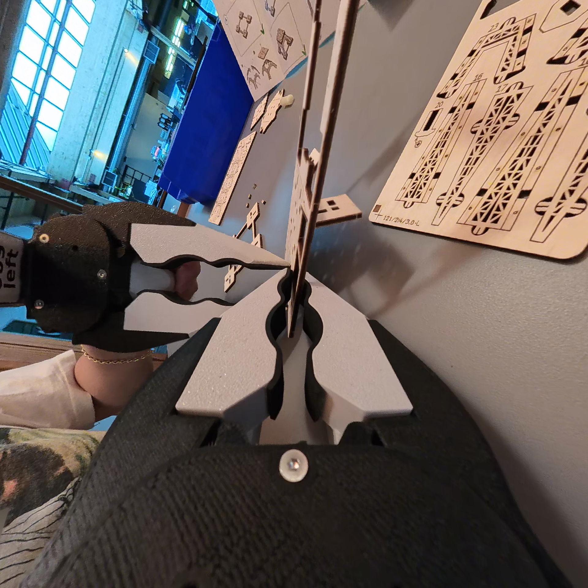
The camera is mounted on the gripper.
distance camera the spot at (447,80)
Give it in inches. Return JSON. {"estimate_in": 5.1}
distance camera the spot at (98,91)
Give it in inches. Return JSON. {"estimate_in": 190.1}
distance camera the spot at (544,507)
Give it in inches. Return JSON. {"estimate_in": 2.6}
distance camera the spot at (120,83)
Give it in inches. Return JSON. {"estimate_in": 195.5}
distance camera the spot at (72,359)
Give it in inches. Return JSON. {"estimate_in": 14.1}
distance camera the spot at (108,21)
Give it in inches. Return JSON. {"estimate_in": 178.2}
